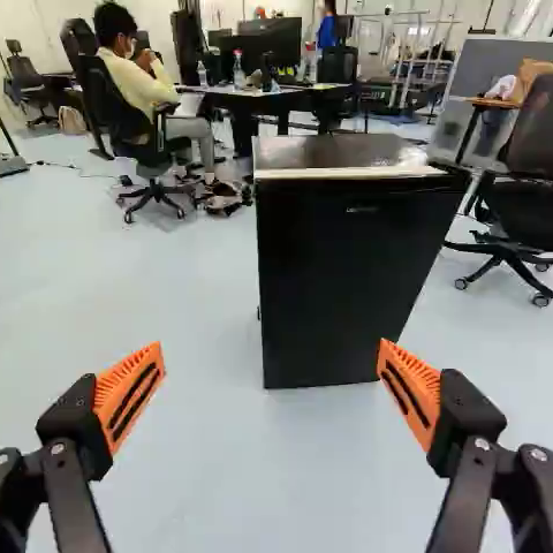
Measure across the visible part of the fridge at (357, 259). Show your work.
Physical size ≈ 45.4 cm
Edges: (258, 262), (435, 257)
Apparent size = √((435 − 258)² + (262 − 257)²) = 177 px
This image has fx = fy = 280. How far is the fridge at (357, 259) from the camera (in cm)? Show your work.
Distance from the camera = focal length × physical size ÷ apparent size = 280 × 45.4 ÷ 177 = 71.8 cm
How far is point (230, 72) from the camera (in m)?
2.228
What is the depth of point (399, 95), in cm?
487.2
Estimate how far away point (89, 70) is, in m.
1.470
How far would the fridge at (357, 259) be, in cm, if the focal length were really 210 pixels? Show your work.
Distance from the camera = focal length × physical size ÷ apparent size = 210 × 45.4 ÷ 177 = 53.9 cm
